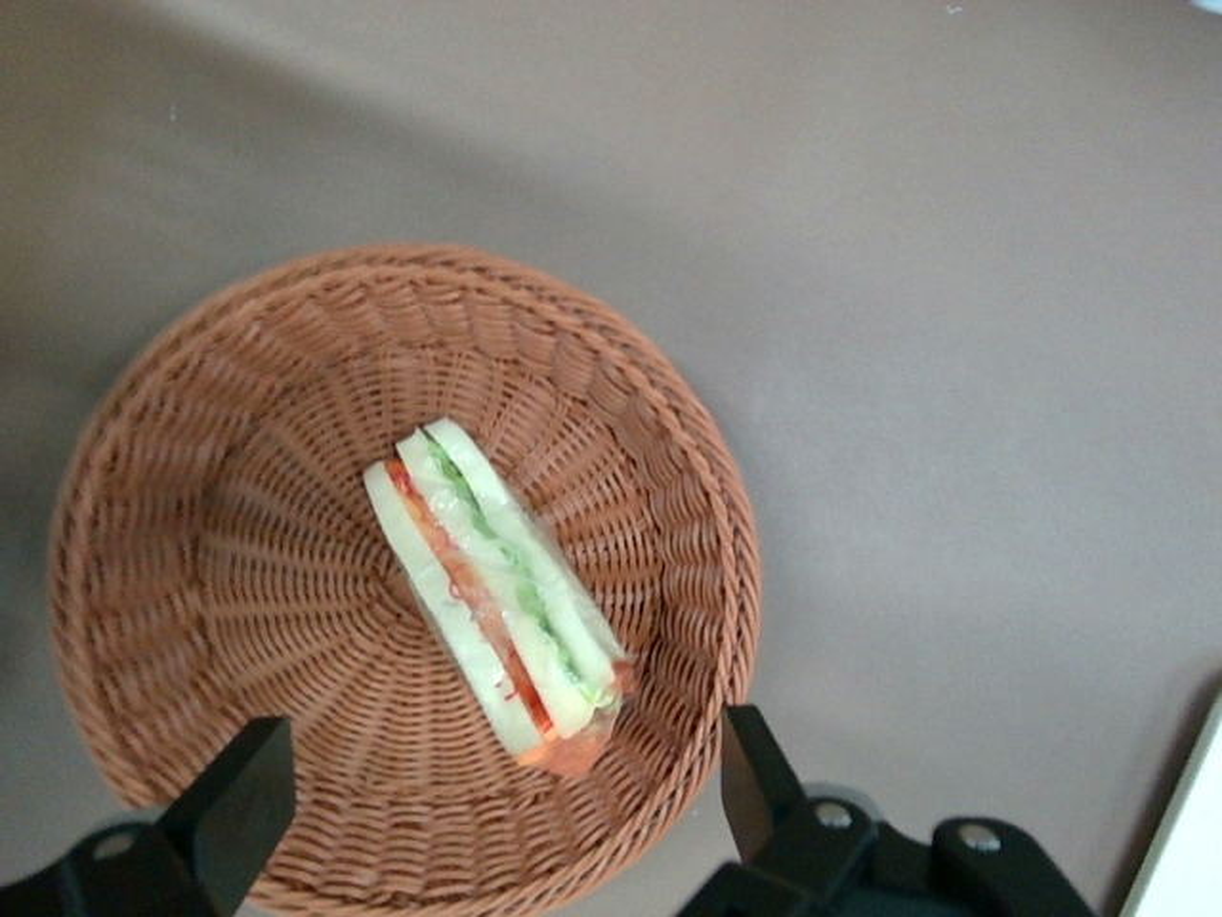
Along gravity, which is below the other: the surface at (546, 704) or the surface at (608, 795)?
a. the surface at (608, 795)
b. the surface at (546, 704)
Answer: a.
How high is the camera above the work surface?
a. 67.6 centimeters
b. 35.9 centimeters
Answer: b.
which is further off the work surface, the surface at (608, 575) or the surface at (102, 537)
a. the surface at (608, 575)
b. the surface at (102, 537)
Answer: b.
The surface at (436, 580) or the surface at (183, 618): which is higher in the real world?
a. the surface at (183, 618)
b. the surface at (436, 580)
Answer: b.
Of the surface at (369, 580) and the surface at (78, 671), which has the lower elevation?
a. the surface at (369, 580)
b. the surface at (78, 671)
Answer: a.
